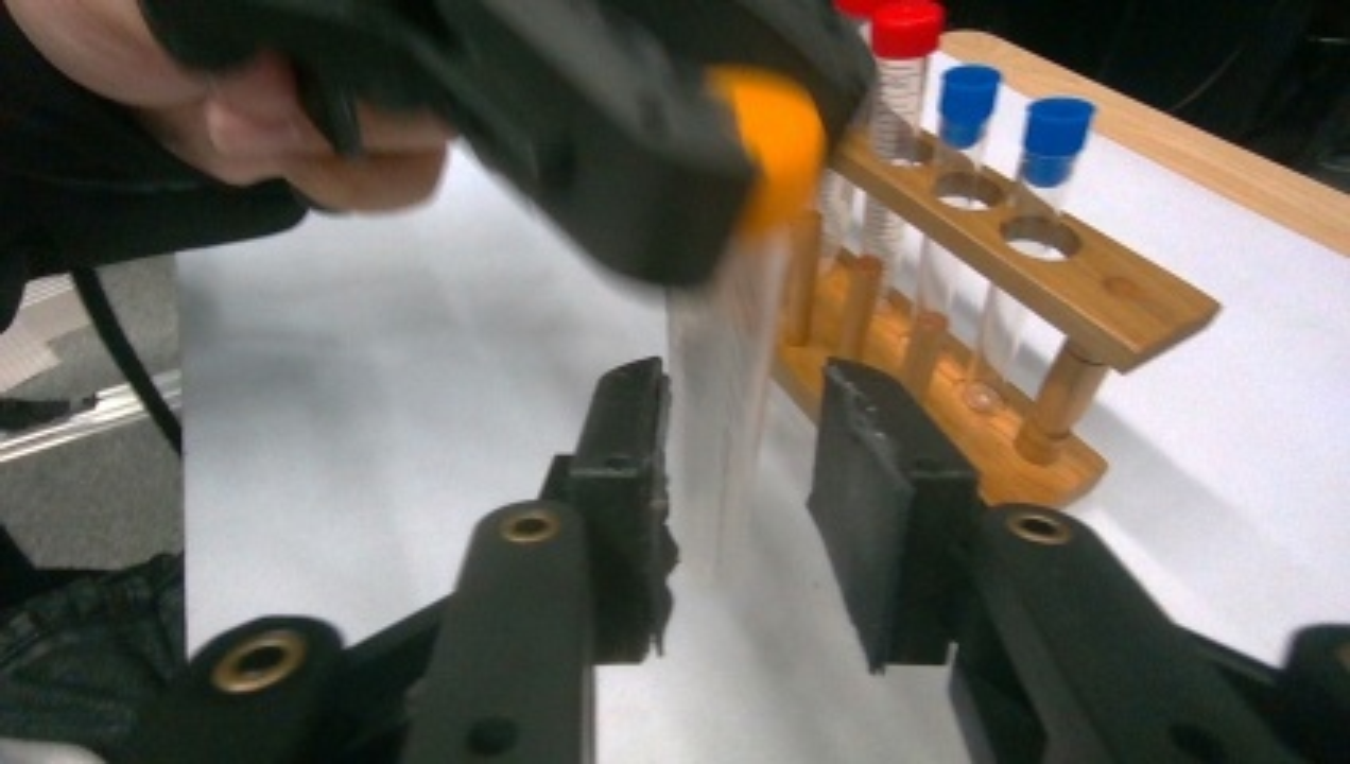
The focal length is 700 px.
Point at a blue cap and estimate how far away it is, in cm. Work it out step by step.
Location: (969, 81)
Edge pixels: (940, 102), (990, 109)
Size in pixels = sqrt((990 - 940)**2 + (109 - 102)**2) = 50 px
True size ~ 1.4 cm
Depth = focal length * true size / size in pixels = 700 * 1.4 / 50 = 19.6 cm
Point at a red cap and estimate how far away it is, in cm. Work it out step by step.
Location: (921, 33)
Edge pixels: (873, 30), (940, 30)
Size in pixels = 940 - 873 = 67 px
True size ~ 1.9 cm
Depth = focal length * true size / size in pixels = 700 * 1.9 / 67 = 19.9 cm
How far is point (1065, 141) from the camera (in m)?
0.181
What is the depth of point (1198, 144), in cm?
43.6
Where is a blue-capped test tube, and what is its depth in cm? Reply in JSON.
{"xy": [1055, 116], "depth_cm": 18.1}
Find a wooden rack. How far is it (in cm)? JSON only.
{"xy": [1122, 310], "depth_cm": 18.1}
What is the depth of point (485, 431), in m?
0.271
